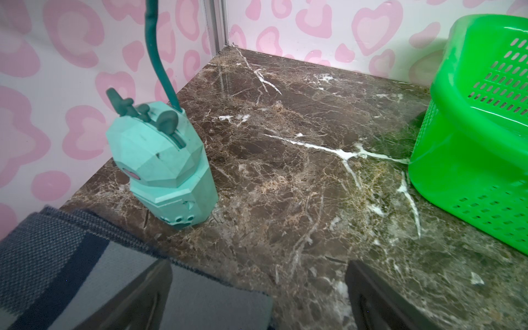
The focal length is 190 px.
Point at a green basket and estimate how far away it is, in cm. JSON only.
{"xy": [468, 167], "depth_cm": 14.0}
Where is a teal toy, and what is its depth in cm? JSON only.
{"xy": [156, 146], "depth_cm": 10.8}
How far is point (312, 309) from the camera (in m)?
0.136
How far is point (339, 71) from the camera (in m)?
0.344
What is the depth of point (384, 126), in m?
0.252
